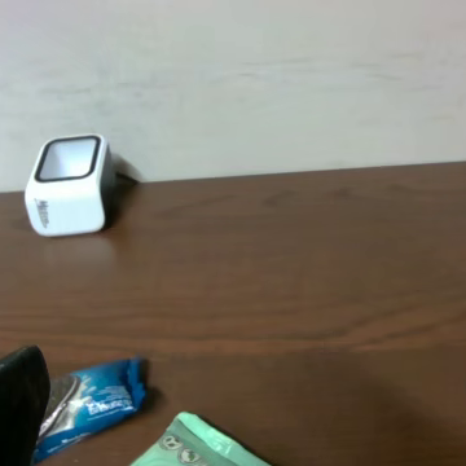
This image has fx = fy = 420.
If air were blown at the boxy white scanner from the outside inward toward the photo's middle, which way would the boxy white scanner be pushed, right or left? right
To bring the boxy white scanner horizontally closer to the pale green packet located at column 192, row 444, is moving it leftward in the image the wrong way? yes
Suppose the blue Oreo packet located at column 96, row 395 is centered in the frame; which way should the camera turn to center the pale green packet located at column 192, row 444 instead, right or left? right
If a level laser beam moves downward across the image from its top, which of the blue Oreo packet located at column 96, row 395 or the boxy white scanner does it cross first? the boxy white scanner
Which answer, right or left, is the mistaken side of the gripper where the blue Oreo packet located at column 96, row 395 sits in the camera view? right
